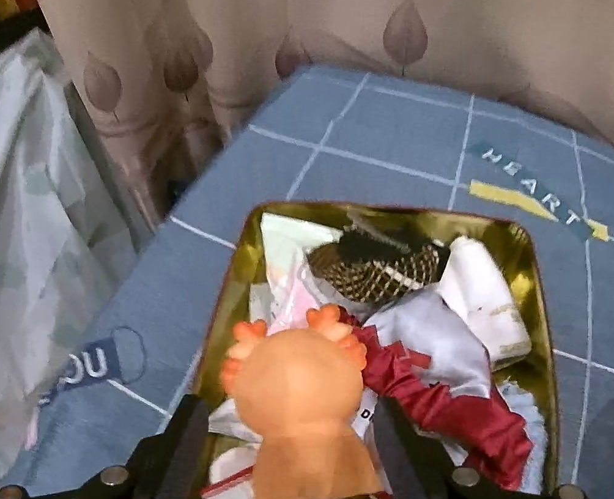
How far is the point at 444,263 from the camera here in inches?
7.54

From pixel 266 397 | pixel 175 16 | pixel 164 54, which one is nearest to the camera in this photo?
pixel 266 397

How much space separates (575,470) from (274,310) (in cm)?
20.9

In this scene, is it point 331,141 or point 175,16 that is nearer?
point 331,141

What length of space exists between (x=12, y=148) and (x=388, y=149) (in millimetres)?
530

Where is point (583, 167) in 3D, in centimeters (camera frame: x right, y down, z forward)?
(28.3, -9.5, 30.3)

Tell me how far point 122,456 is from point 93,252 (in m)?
0.524

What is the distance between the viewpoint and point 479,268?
210mm

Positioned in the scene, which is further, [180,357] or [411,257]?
[180,357]

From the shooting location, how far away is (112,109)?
0.439 m

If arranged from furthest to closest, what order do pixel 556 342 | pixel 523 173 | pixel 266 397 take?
pixel 523 173 > pixel 556 342 > pixel 266 397

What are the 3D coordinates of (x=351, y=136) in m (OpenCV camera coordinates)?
(0.043, -0.108, 0.343)

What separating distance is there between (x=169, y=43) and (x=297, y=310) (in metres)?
0.494

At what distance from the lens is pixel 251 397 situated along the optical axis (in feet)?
0.435

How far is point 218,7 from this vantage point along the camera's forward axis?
0.359m

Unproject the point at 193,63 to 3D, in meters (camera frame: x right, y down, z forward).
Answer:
(-0.172, -0.299, 0.521)

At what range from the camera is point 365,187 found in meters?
0.302

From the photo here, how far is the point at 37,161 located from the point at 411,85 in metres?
0.540

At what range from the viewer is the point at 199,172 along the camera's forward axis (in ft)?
2.233

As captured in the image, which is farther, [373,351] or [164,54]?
[164,54]

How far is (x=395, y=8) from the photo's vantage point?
34.0 cm

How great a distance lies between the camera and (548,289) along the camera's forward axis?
231 mm

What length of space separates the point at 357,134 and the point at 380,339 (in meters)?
0.235
